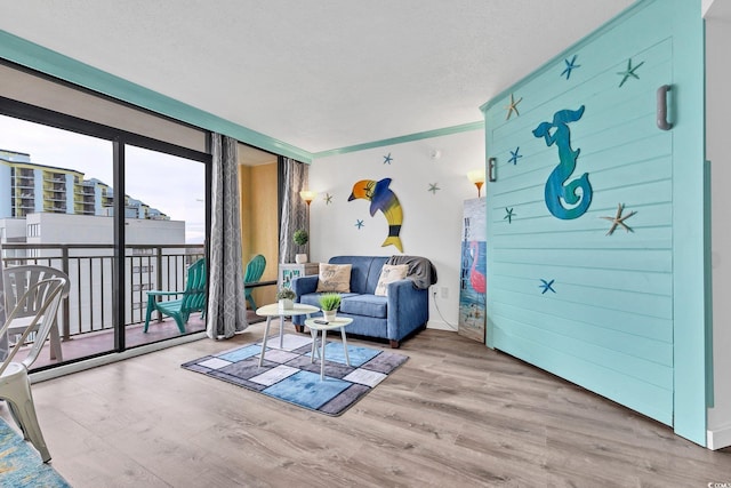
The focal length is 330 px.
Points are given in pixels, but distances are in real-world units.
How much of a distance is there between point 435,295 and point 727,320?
2.56 meters

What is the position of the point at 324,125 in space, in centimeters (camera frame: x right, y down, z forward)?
(-47, -138, 386)

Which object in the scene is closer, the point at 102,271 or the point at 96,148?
the point at 96,148

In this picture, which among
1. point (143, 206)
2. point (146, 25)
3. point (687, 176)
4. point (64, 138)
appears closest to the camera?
point (687, 176)

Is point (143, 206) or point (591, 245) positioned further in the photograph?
point (143, 206)

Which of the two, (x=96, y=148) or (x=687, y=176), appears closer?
(x=687, y=176)

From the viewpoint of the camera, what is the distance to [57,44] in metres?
2.29

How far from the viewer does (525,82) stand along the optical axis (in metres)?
2.78

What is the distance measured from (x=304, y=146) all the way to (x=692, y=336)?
4347 mm

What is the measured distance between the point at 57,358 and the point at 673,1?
194 inches

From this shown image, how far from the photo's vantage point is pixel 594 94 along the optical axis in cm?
221

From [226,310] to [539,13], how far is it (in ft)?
12.3

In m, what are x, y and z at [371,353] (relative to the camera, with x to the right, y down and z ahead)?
(0.06, 1.01, 3.08)

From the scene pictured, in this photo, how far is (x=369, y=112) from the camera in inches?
138

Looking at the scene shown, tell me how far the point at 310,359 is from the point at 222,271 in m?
1.51

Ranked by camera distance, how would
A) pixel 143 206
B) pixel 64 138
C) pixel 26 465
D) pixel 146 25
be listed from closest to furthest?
pixel 26 465
pixel 146 25
pixel 64 138
pixel 143 206

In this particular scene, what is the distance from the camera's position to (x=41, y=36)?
2.20 meters

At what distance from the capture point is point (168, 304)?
146 inches

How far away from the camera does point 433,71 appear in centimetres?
268

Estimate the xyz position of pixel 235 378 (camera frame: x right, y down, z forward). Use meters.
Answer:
(-0.97, 1.01, 2.49)

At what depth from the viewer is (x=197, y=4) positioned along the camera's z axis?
6.30 feet

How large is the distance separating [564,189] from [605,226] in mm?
411

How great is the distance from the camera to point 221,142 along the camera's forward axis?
373 centimetres
